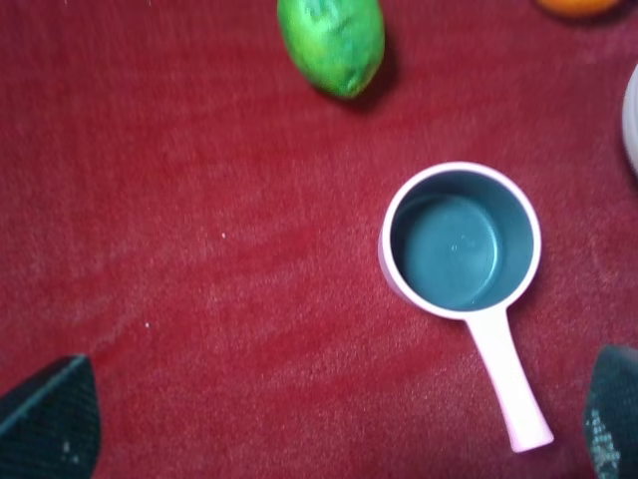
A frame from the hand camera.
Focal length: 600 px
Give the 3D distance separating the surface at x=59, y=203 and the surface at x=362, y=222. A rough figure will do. Around 19 centimetres.
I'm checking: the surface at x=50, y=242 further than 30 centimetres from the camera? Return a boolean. True
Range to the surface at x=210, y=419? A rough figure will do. Around 37 centimetres.
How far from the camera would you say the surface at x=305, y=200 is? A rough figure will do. Around 39 centimetres.
